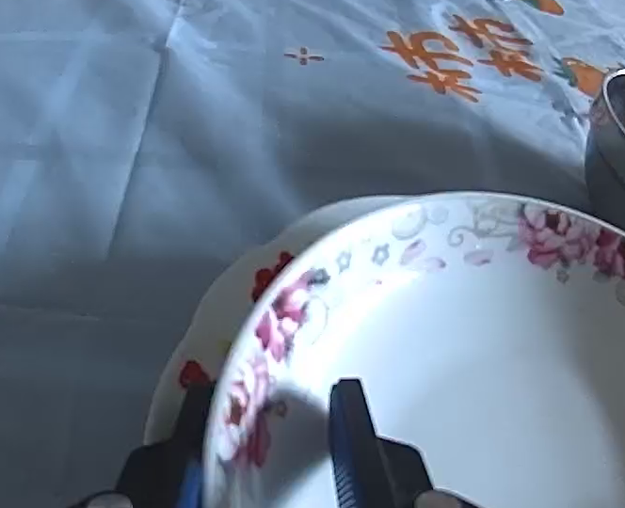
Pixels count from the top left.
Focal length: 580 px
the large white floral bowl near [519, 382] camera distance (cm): 15.9
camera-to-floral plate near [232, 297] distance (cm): 14.5
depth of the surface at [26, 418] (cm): 15.3
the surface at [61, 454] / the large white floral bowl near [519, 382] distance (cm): 13.5
